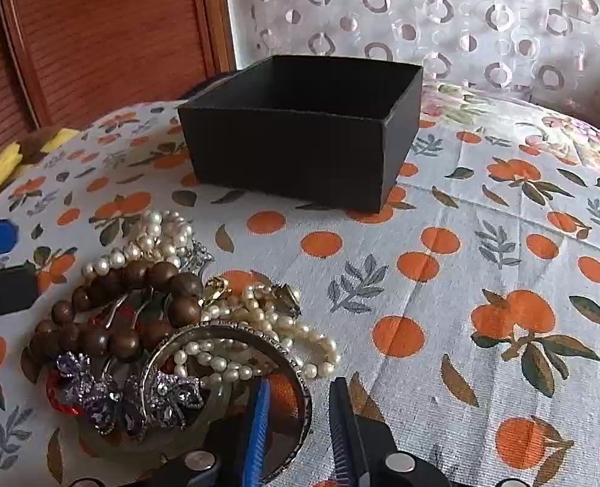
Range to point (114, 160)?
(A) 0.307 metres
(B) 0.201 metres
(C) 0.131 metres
(A) 0.307 metres
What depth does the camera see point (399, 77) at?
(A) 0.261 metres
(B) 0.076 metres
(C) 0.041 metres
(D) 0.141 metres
(A) 0.261 metres
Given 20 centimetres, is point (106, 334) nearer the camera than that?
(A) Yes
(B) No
(A) Yes
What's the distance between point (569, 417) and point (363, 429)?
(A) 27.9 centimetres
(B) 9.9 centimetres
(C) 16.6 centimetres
(B) 9.9 centimetres
